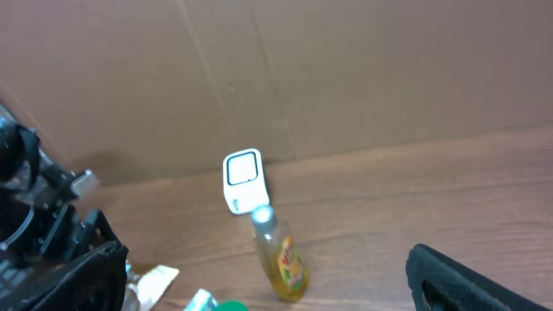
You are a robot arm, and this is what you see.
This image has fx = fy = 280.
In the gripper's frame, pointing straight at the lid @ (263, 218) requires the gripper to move down.
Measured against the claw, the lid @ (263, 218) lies left.
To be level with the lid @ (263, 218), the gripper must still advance 21.1 cm.
